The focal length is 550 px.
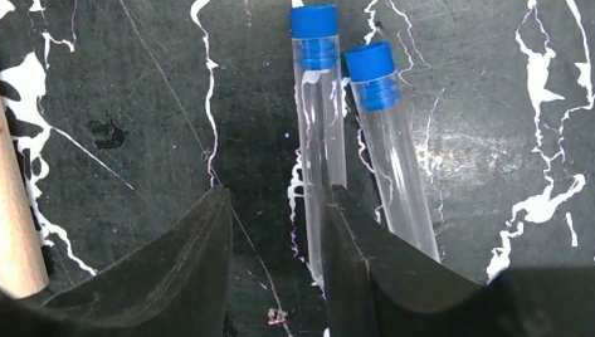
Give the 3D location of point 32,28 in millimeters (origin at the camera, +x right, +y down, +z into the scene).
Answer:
(-79, -42, 157)

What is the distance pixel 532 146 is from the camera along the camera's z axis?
161mm

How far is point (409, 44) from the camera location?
0.15m

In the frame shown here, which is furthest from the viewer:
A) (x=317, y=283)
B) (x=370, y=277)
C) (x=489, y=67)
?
(x=317, y=283)

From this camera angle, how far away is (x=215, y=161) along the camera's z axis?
6.58 inches

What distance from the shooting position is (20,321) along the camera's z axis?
35 mm

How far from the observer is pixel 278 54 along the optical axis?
0.513 ft

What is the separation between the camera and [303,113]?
0.16 m

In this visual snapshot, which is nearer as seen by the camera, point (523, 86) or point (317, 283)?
point (523, 86)

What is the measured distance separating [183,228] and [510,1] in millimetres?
108

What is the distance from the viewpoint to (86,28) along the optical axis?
0.16 m

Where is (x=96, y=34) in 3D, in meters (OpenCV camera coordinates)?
(-0.060, -0.040, 0.157)

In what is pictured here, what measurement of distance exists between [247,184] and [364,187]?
0.04 m

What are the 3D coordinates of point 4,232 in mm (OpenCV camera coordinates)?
(-89, 19, 164)

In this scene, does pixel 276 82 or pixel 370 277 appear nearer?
pixel 370 277

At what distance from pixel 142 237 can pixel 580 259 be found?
137 millimetres

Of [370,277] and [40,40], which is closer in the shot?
[370,277]

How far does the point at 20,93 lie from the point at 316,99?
0.09 metres

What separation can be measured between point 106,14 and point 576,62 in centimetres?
13.6

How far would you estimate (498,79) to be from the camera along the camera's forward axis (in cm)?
15.6

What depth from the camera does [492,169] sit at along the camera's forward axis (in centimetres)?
16.4

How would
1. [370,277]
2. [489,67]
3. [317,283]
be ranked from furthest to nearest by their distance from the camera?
[317,283] > [489,67] > [370,277]

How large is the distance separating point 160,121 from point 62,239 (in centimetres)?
5.3
